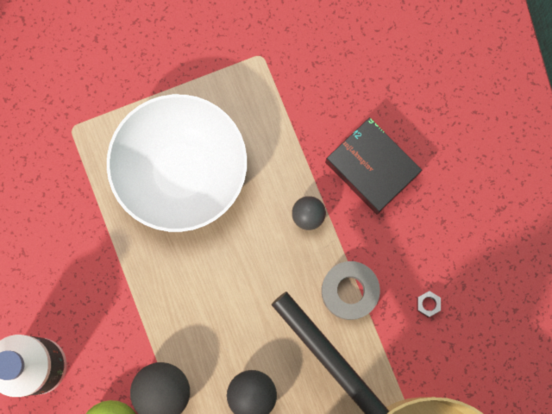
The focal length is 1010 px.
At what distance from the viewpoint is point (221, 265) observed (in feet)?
3.89

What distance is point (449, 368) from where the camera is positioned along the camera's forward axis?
1.17 metres

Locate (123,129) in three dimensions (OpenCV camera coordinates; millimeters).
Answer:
(-176, -89, 1166)

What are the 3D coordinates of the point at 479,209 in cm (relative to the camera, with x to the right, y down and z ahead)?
(24.2, 0.3, 119.8)

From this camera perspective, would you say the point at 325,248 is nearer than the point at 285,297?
No

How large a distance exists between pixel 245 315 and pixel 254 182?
15.8 centimetres

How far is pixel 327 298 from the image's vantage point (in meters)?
1.16

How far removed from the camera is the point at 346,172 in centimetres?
117.6

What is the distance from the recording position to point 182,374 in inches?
44.25

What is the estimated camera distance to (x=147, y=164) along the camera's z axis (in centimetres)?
120.0

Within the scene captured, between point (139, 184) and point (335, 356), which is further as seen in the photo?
point (139, 184)

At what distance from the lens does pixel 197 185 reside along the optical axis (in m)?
1.20

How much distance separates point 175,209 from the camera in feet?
3.90

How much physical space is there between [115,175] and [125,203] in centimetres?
3.6

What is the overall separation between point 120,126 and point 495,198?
1.471 ft

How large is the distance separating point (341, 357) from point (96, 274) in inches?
12.34

